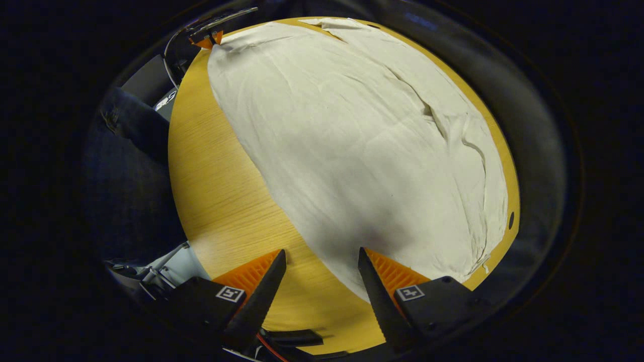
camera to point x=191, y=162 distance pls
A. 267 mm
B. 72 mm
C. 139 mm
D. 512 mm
C

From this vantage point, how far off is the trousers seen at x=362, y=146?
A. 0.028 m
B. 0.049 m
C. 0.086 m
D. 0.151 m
D

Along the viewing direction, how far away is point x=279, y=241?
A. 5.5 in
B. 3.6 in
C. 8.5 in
A

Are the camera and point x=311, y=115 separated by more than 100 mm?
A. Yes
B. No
A

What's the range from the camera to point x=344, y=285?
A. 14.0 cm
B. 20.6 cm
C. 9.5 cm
A

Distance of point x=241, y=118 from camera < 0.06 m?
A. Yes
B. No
B

